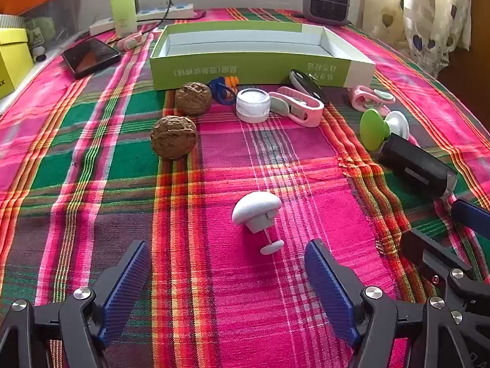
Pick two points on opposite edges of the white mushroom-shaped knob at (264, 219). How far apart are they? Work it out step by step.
Real size ≈ 2.0 cm
Endpoints: (251, 232), (281, 205)
Size in the image = sqrt((281 - 251)^2 + (232 - 205)^2) = 40 px
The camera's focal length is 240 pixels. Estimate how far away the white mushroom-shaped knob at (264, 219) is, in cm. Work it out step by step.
Depth = focal length * real size / size in the image = 240 * 2.0 / 40 = 12.0 cm
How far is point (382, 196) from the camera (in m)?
0.142
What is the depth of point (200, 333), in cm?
9.4
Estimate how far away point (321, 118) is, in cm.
19.6
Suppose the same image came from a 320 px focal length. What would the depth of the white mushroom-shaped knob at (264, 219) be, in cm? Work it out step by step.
Depth = focal length * real size / size in the image = 320 * 2.0 / 40 = 16.0 cm
